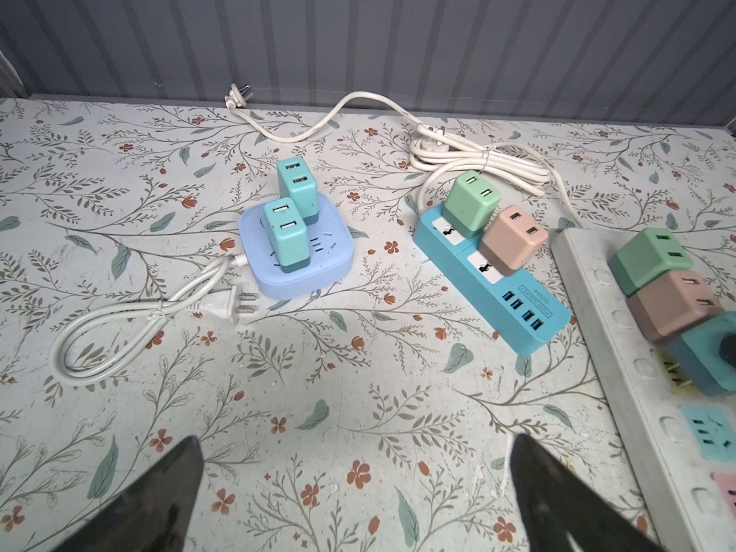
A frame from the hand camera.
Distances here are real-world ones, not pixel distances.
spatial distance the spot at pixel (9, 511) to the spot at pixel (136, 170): 30.9 centimetres.
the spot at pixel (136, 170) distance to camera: 35.3 centimetres.
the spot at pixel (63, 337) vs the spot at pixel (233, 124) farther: The spot at pixel (233, 124).
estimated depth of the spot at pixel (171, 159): 37.0 centimetres.
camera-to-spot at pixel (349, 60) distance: 45.2 centimetres.
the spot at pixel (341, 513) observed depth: 21.0 centimetres.
